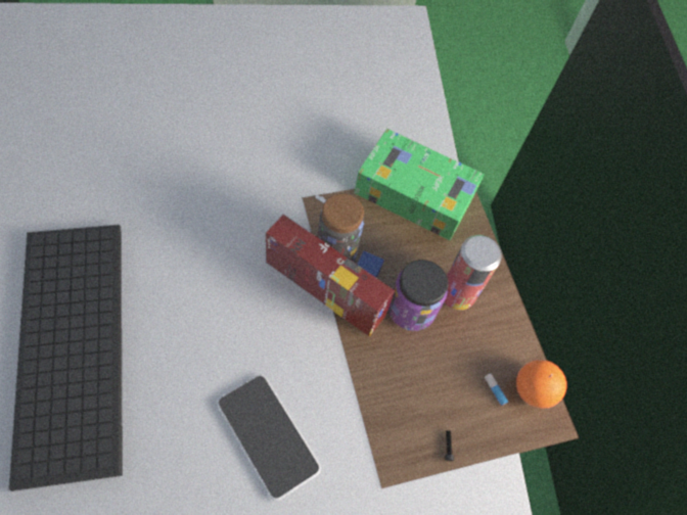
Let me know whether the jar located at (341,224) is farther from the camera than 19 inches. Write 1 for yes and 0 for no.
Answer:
1
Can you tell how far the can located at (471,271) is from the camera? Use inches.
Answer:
33.8 inches.
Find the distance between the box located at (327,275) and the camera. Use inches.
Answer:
34.3 inches.
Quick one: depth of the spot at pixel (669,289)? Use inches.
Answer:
43.9 inches.
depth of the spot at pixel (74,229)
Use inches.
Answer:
37.6 inches.
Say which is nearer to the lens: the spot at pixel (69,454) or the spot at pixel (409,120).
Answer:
The spot at pixel (69,454).
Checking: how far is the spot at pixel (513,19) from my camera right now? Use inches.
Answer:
92.2 inches.
